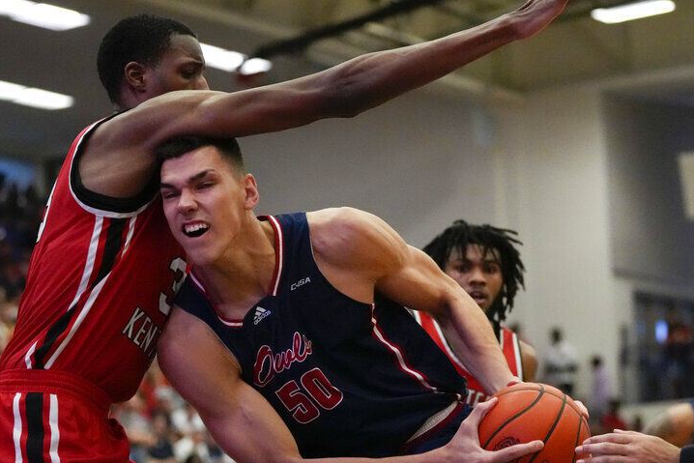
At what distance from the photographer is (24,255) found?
2307cm

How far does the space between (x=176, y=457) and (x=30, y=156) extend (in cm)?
1438

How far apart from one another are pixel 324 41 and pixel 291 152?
9.84 ft

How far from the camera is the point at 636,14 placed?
71.1ft

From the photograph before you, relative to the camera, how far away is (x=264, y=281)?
15.0ft

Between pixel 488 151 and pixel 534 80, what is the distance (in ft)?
5.41

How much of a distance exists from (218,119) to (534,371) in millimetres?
2989

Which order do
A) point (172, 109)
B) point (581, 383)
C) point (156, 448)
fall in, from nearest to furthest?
point (172, 109)
point (156, 448)
point (581, 383)

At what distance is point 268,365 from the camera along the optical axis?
4.52 m

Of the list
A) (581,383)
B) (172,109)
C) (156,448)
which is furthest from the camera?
(581,383)

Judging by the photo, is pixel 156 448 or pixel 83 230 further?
pixel 156 448

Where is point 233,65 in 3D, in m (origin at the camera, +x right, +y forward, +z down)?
(-1.87, 22.58, -2.74)

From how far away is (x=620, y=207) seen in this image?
82.7ft

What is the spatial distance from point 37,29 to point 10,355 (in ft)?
56.5

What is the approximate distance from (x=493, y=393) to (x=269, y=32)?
1743 cm

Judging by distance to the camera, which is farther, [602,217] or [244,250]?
[602,217]

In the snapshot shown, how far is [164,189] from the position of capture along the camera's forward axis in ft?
14.4

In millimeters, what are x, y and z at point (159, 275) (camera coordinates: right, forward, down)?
(-638, 4637, 151)

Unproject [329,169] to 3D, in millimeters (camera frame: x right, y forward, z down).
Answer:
(-331, 25313, -1146)

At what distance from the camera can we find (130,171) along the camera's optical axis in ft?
14.6

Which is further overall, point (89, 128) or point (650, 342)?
point (650, 342)

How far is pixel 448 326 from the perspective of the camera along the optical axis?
15.9ft

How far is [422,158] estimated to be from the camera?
2539 cm
